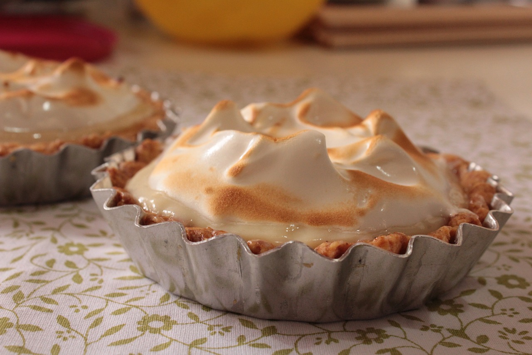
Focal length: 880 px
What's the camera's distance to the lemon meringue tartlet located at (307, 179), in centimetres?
25.6 centimetres
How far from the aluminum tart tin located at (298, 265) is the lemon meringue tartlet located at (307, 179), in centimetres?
3.0 centimetres
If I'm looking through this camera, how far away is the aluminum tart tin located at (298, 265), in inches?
9.3 inches
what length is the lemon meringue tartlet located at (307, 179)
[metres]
0.114 metres
